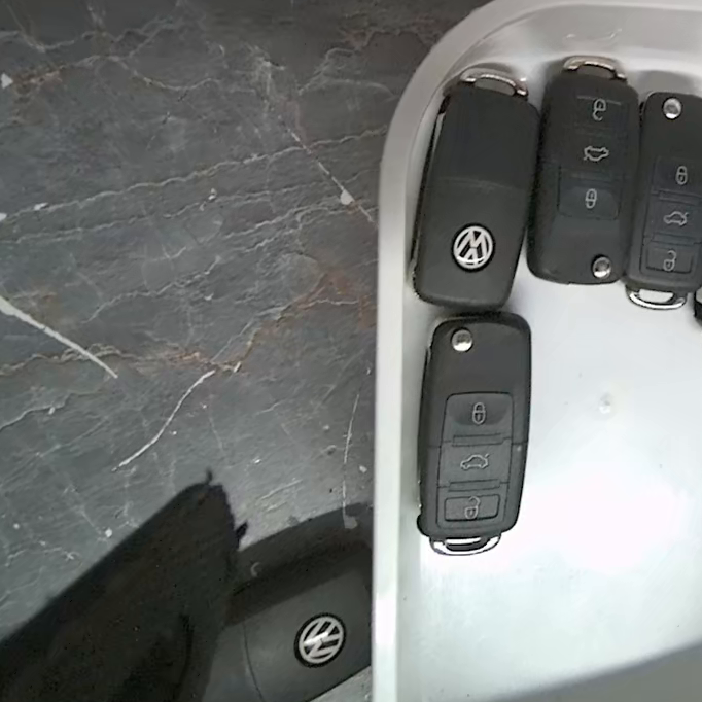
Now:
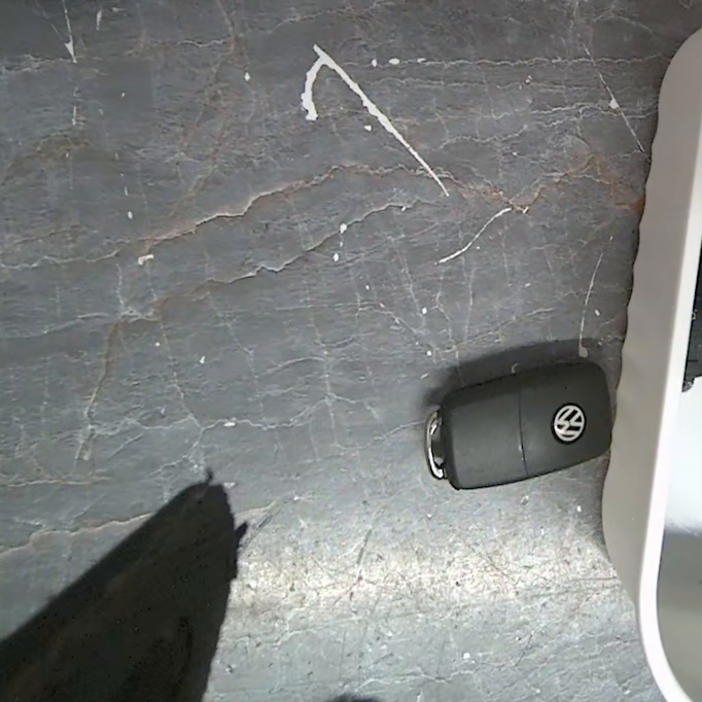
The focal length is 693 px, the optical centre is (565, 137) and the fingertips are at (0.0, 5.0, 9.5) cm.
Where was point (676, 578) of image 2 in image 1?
out of view
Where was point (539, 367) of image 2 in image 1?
[284, 566]
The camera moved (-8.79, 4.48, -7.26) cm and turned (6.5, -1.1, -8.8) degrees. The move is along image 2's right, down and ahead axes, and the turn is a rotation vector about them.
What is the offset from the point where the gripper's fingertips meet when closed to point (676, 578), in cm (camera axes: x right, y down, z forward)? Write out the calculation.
Same point in image 1: out of view, so can't triangulate
Depth by eye ~ 27.1 cm
Right of the camera ~ 4.4 cm
Down from the camera ~ 16.2 cm
From the fingertips = (right, down, depth) - fingertips = (4.4, 16.2, 27.1) - (0.0, 5.0, 9.5) = (4.4, 11.2, 17.6) cm
Would the fingertips close on that exact spot? no
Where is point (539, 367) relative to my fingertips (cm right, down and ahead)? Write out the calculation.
Same point in image 1: (284, 566)
Lens distortion: small
With the camera's turn undone = (284, 566) rotated by (-6.5, 1.1, 8.8) degrees = (206, 626)
Parallax in x = 206 - 539 = -333 px
Pixels from centre = 206 - 565 = -359 px
Depth = (focal length * move right - pixels from centre * move ahead) / parallax = (693 * (-8.79) - (-359) * (-7.26)) / (-333) = (-6091.47 - 2606.34) / (-333) = -8697.81 / (-333) = 26.1 cm
Right of the camera ~ -1.0 cm
Down from the camera ~ 8.1 cm
From the fingertips = (right, down, depth) - fingertips = (-1.0, 8.1, 26.1) - (0.0, 5.0, 9.5) = (-1.0, 3.1, 16.6) cm
Would the fingertips close on that exact spot? no
